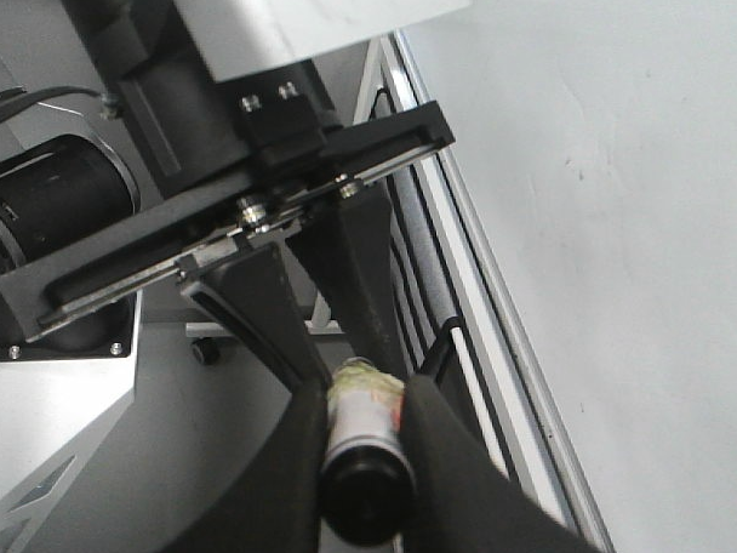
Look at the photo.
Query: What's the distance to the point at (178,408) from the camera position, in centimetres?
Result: Estimated at 121.3 cm.
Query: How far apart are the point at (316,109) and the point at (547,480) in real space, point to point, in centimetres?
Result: Around 32.1 cm, point to point.
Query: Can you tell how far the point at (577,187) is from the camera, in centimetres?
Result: Depth: 37.0 cm.
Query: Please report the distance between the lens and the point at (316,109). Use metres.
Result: It's about 0.184 m away.
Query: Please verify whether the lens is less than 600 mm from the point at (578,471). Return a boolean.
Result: True
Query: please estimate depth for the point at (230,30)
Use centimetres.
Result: 12.6 cm, roughly.
